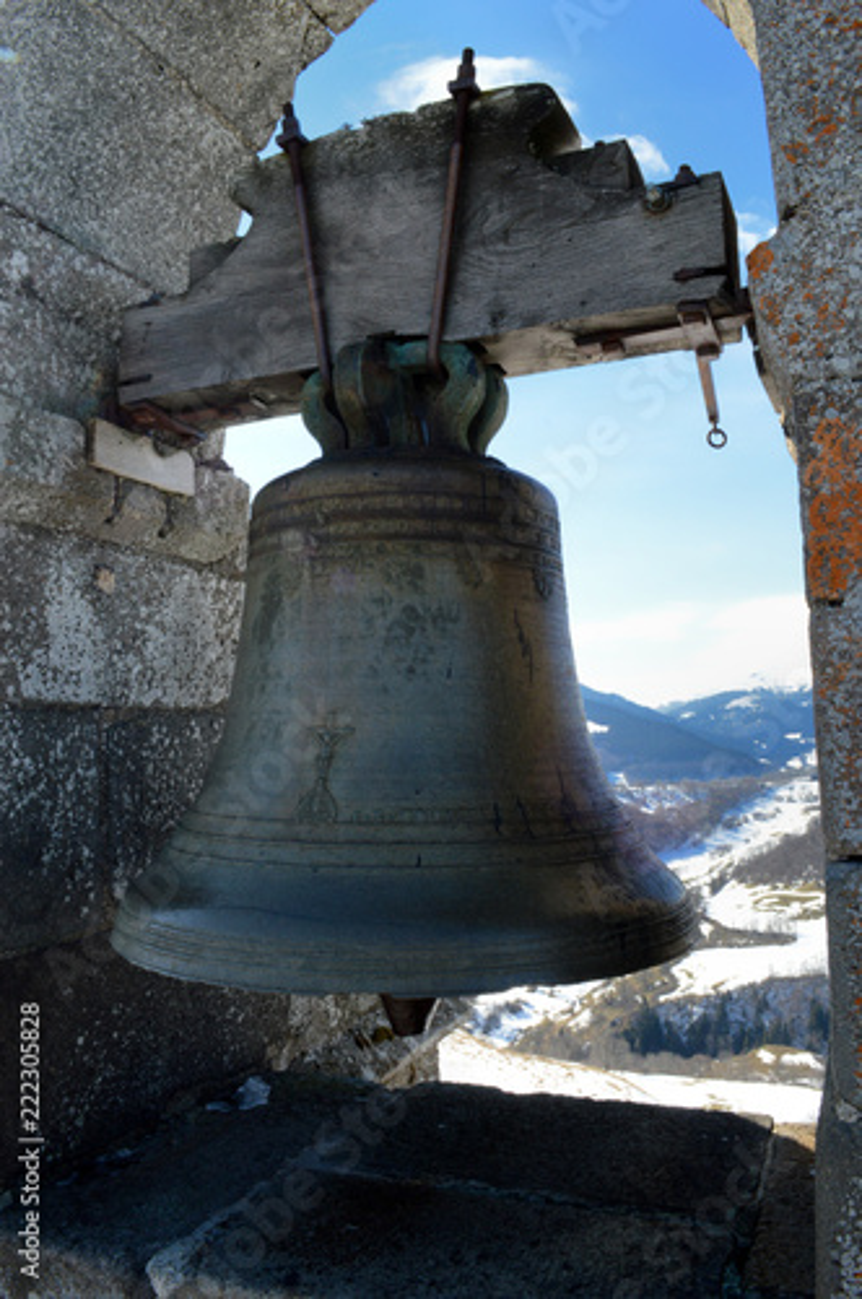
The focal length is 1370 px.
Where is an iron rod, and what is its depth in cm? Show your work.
Position in the image: (450, 206)
Edge pixels: (432, 372), (468, 50)
Apparent size = √((468 - 432)² + (372 - 50)²) = 324 px
Actual size ≈ 41.5 cm
Depth = focal length · actual size / apparent size = 1370 · 41.5 / 324 = 175.5 cm
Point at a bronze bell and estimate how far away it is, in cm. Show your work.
Position in the image: (406, 731)
Edge pixels: (401, 996), (411, 346)
Apparent size = √((411 - 401)² + (996 - 346)²) = 650 px
Actual size ≈ 78.8 cm
Depth = focal length · actual size / apparent size = 1370 · 78.8 / 650 = 166.1 cm
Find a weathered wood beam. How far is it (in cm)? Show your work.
Position in the image: (380, 258)
Edge pixels: (125, 320), (728, 206)
Apparent size = √((728 - 125)² + (320 - 206)²) = 614 px
Actual size ≈ 80.2 cm
Depth = focal length · actual size / apparent size = 1370 · 80.2 / 614 = 178.9 cm
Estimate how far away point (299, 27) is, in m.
2.30
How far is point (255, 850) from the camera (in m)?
1.62
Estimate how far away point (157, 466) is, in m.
2.13
